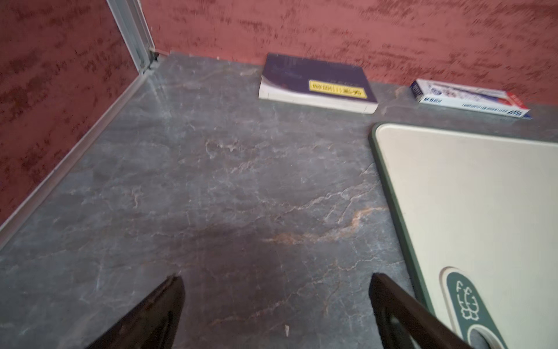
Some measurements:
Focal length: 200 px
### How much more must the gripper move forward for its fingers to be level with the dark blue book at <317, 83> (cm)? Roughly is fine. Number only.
29

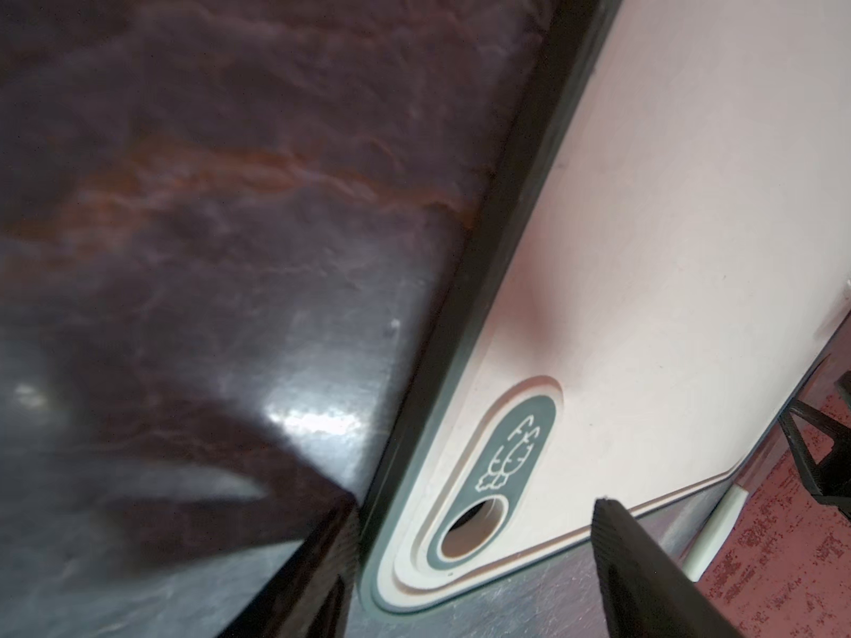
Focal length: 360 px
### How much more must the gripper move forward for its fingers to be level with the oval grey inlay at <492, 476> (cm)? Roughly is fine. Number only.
2

